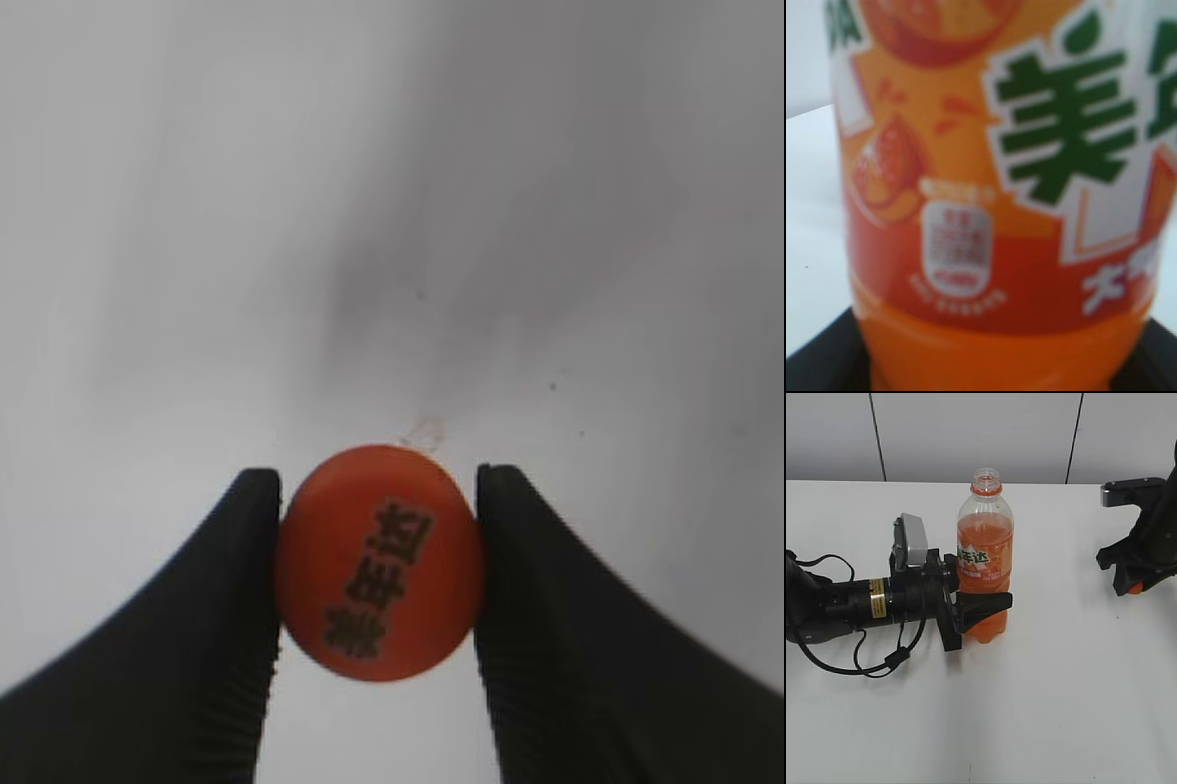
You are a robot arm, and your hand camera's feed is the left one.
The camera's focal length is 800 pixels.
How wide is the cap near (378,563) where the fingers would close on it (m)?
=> approx. 0.026 metres
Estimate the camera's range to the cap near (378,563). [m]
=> approx. 0.099 metres
